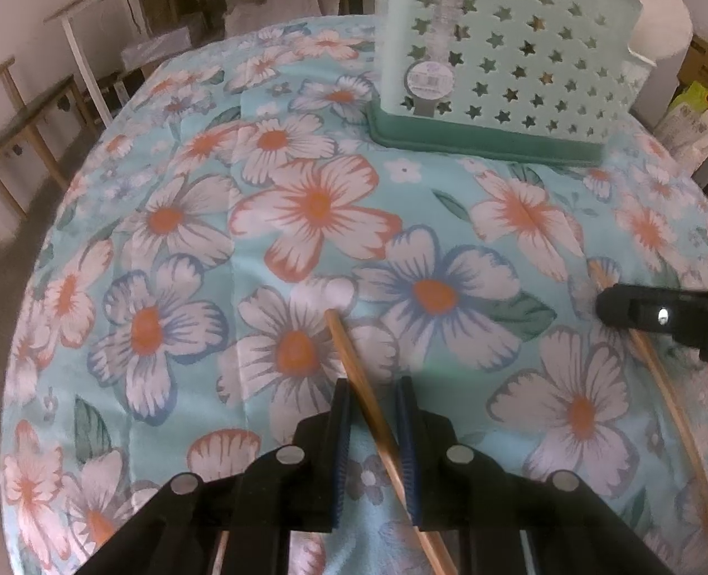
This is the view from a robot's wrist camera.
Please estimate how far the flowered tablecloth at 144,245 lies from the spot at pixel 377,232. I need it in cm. 11.2cm
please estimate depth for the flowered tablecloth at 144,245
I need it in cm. 14.3cm
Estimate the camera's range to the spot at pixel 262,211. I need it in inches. 6.1in
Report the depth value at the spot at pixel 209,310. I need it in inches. 5.2in
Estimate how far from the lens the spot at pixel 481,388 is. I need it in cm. 11.6cm
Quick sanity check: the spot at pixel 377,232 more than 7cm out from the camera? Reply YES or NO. YES
